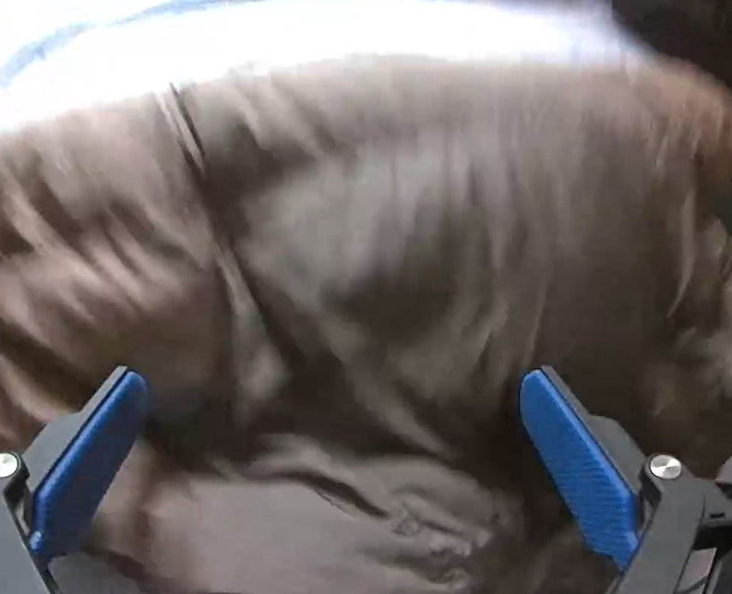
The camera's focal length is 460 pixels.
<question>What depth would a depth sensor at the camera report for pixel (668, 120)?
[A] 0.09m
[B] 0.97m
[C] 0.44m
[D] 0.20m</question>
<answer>D</answer>
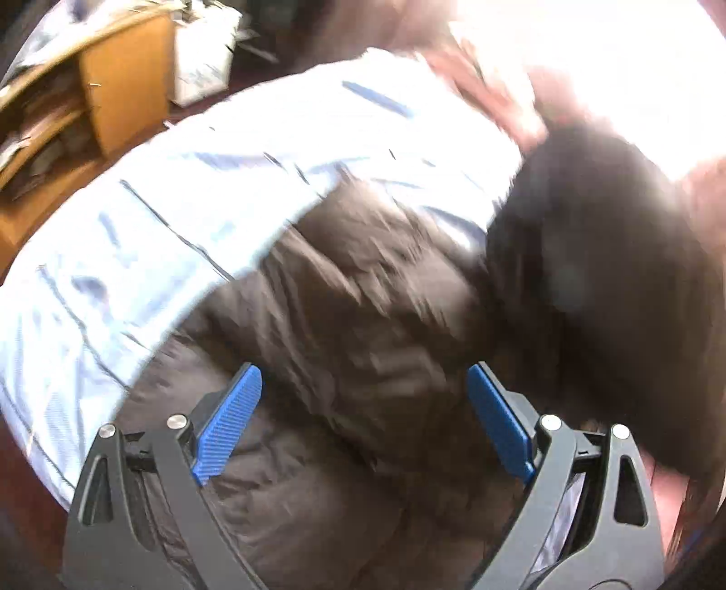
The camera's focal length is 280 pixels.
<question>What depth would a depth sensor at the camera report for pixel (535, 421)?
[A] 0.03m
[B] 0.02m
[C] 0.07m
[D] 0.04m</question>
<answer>C</answer>
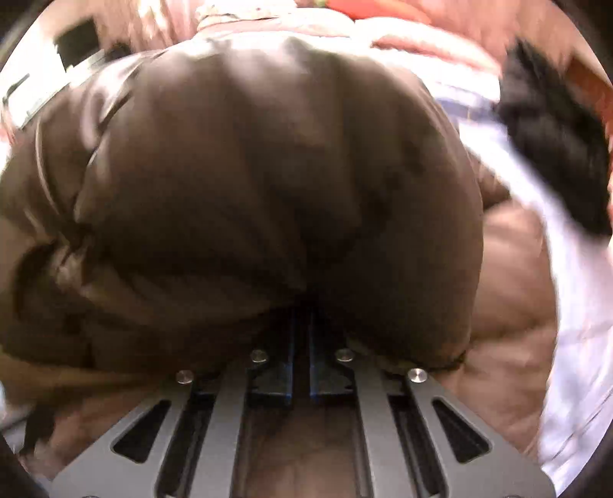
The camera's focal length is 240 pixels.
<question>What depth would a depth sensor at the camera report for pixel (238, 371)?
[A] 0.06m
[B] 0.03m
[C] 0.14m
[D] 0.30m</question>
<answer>A</answer>
